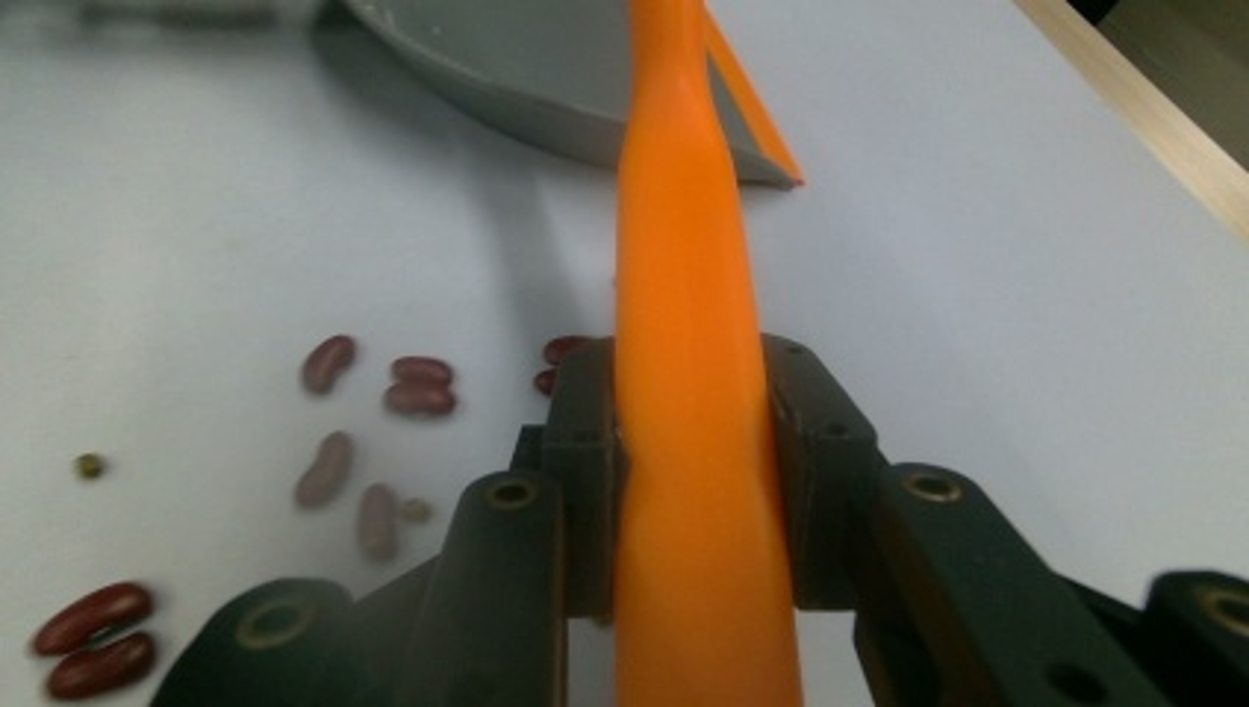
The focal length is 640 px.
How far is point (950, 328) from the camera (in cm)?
20.0
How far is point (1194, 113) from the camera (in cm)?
111.5
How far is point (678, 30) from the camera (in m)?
0.100
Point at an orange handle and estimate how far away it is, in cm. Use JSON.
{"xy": [705, 599], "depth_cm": 7.2}
